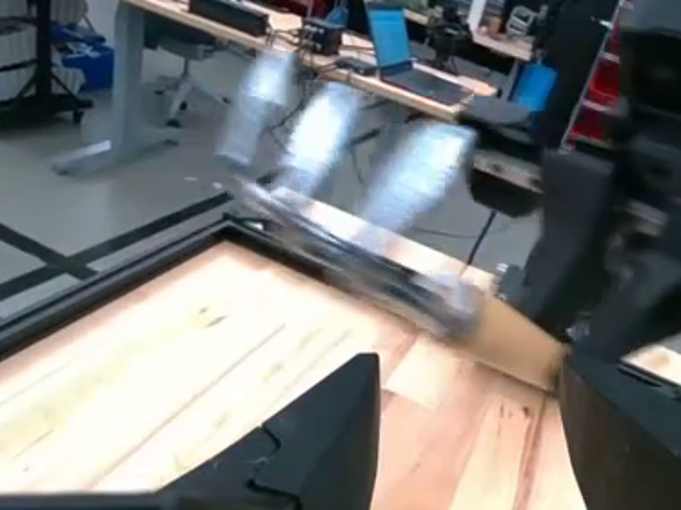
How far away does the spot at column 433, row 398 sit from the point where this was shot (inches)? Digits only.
20.6
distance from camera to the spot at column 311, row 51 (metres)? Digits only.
2.039
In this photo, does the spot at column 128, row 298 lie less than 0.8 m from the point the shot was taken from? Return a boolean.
True
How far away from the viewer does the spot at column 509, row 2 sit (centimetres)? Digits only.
384.5
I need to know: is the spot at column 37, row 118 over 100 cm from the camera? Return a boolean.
True
